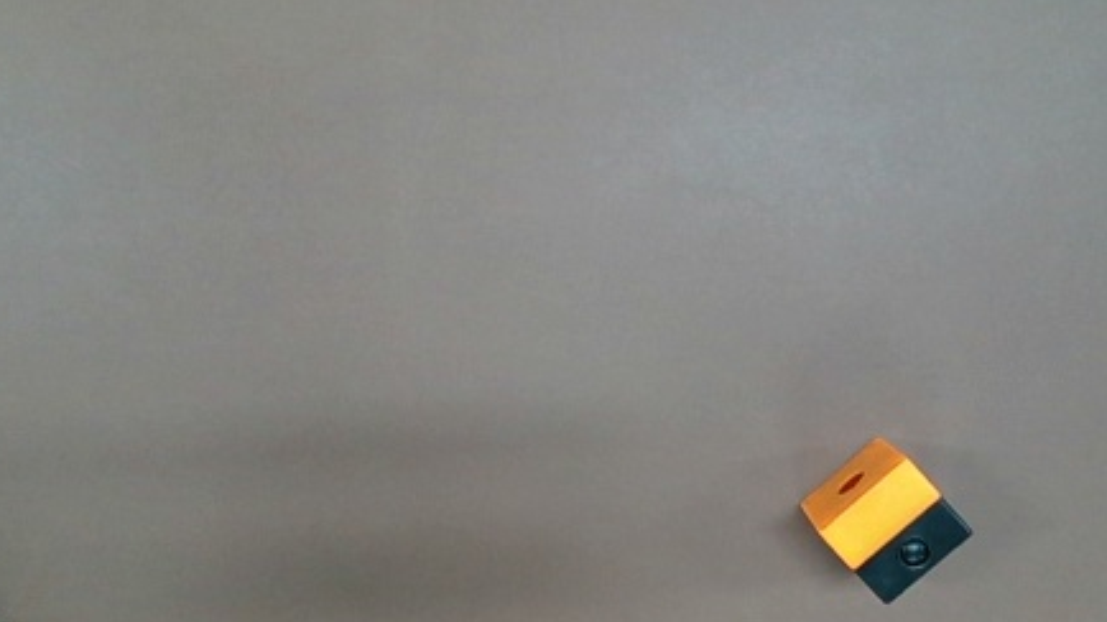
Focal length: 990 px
For my lab report, what is the width of the orange block in cm? A rough figure will do. -> 7 centimetres
How far from the camera would you say the orange block is in cm? A rough figure will do. -> 61 centimetres
